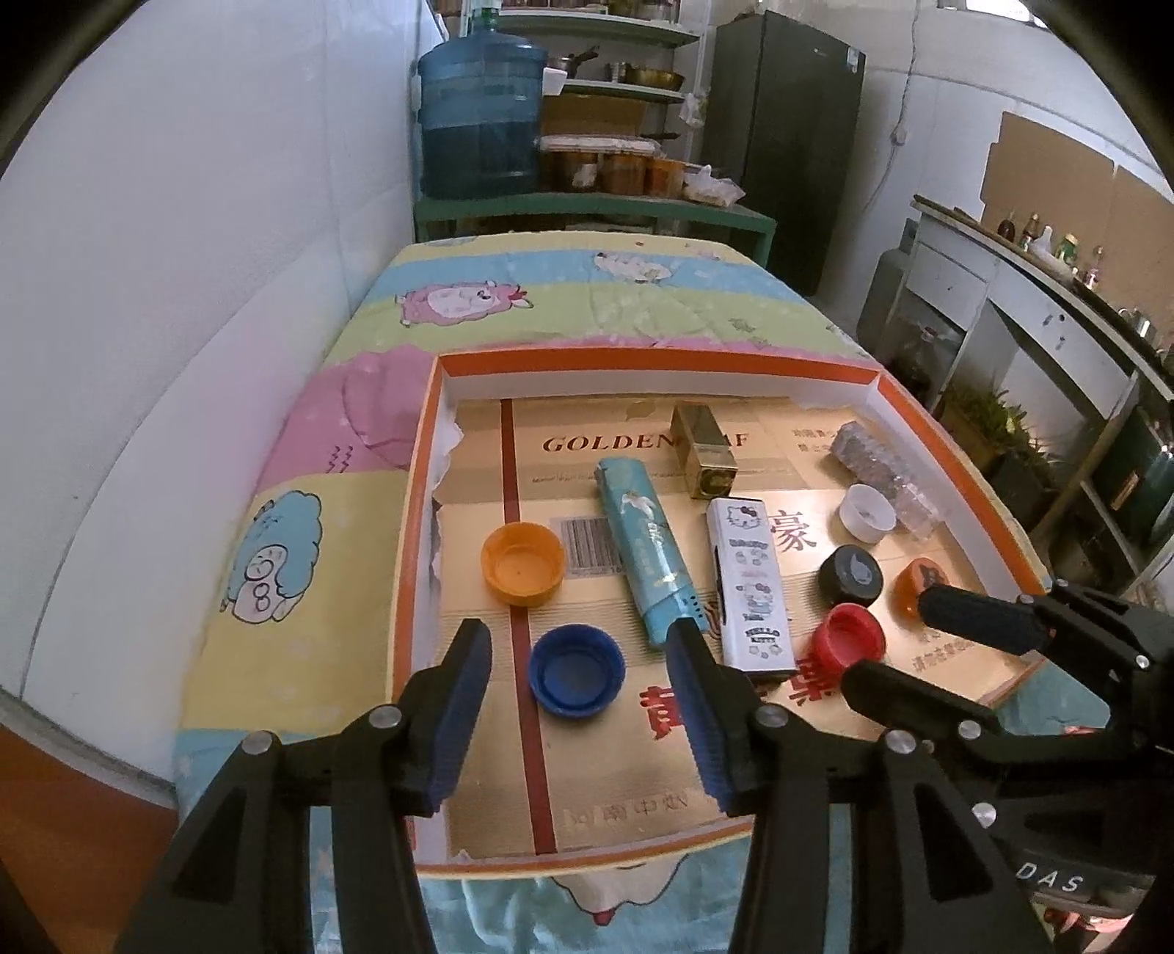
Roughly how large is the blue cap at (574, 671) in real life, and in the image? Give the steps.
Actual size ≈ 3.0 cm
Edge pixels: (528, 671), (624, 671)
Size in the image = 624 - 528 = 96 px
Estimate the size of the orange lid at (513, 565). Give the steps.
Actual size ≈ 3.0 cm
Edge pixels: (481, 565), (564, 565)
Size in the image = 564 - 481 = 83 px
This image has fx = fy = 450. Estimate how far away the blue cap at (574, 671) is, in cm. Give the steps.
Depth = focal length * actual size / size in the image = 450 * 3.0 / 96 = 14.1 cm
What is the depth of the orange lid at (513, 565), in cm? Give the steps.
Depth = focal length * actual size / size in the image = 450 * 3.0 / 83 = 16.3 cm
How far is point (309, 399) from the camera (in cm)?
25.0
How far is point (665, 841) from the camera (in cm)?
9.9
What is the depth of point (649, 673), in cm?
14.7
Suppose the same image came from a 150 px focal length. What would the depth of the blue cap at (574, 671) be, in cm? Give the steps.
Depth = focal length * actual size / size in the image = 150 * 3.0 / 96 = 4.7 cm
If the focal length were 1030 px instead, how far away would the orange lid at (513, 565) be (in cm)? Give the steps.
Depth = focal length * actual size / size in the image = 1030 * 3.0 / 83 = 37.2 cm
